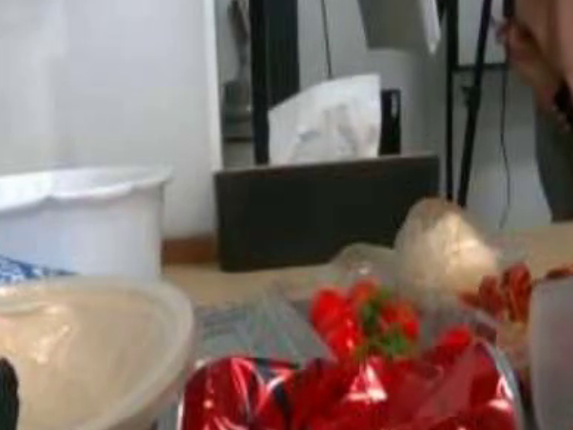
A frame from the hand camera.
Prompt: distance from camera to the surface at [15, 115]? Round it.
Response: 79 centimetres

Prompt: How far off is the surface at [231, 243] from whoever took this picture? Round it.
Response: 71 centimetres

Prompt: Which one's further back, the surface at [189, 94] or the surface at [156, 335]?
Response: the surface at [189, 94]

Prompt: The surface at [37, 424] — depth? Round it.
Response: 31 centimetres

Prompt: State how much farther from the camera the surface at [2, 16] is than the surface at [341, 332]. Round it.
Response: 36 centimetres

